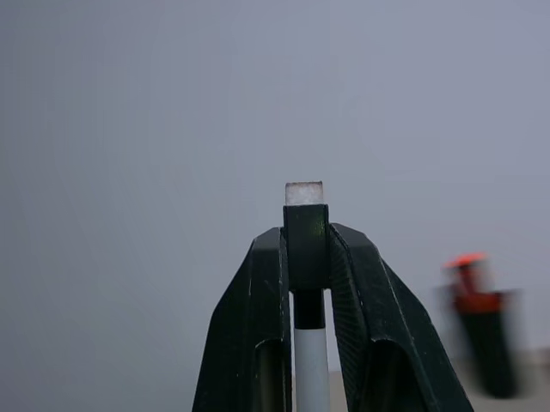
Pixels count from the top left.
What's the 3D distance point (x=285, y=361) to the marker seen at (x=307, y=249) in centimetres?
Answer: 3.9 cm
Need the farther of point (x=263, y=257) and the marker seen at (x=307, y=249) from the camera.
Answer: the marker seen at (x=307, y=249)
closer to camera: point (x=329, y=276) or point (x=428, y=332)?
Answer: point (x=428, y=332)
